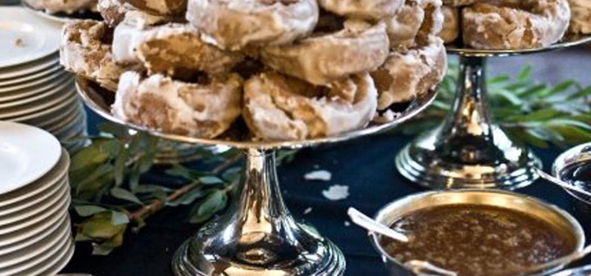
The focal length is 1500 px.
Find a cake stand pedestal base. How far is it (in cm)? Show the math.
Location: (468, 143)
Opposite edges: (460, 187), (483, 57)
Size in the image = √((483 - 460)² + (187 - 57)²) = 132 px
Actual size ≈ 10.9 cm
Distance from the camera = focal length × actual size / size in the image = 1500 × 10.9 / 132 = 123.9 cm
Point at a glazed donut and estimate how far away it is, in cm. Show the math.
Location: (306, 106)
Opposite edges: (243, 108), (376, 104)
Size in the image = √((376 - 243)² + (108 - 104)²) = 133 px
Actual size ≈ 8.5 cm
Distance from the camera = focal length × actual size / size in the image = 1500 × 8.5 / 133 = 95.9 cm
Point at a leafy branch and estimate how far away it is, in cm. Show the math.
Location: (137, 199)
Opposite edges: (73, 194), (293, 156)
Size in the image = √((293 - 73)² + (194 - 156)²) = 223 px
Actual size ≈ 17.4 cm
Distance from the camera = focal length × actual size / size in the image = 1500 × 17.4 / 223 = 117.0 cm
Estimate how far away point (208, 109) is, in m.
0.963
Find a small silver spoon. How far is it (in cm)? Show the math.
Location: (374, 225)
Opposite edges: (347, 212), (408, 241)
Size in the image = √((408 - 347)² + (241 - 212)²) = 68 px
Actual size ≈ 4.4 cm
Distance from the camera = focal length × actual size / size in the image = 1500 × 4.4 / 68 = 97.1 cm
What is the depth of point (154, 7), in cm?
99.8
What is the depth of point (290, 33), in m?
0.945
